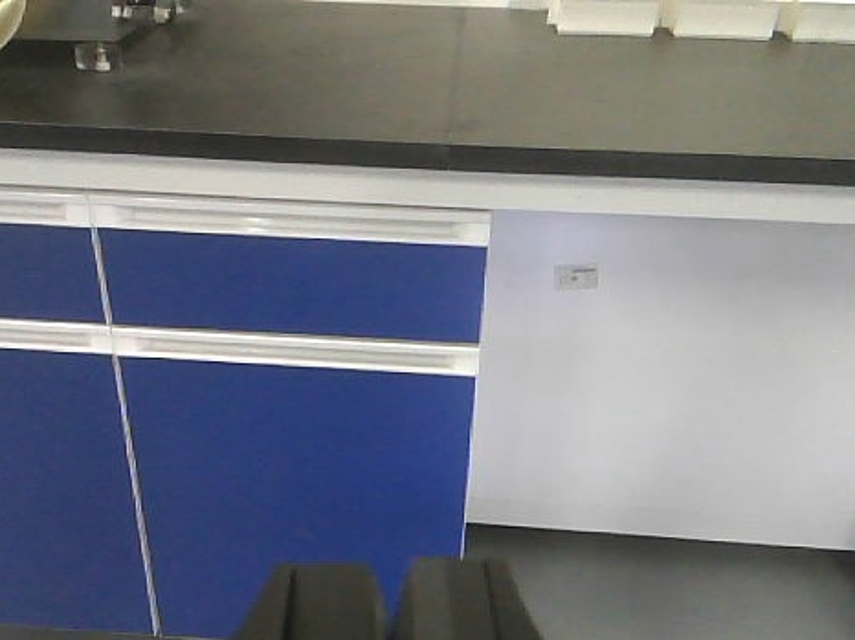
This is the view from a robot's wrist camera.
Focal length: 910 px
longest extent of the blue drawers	37.9 cm
